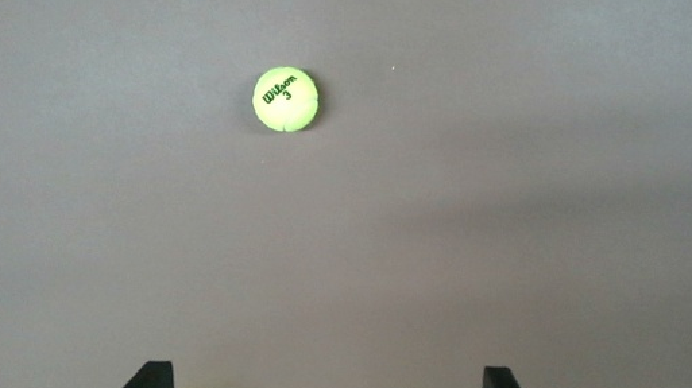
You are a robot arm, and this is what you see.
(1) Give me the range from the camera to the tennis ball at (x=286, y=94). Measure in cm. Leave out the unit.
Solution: 53
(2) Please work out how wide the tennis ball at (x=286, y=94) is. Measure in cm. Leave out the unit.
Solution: 7
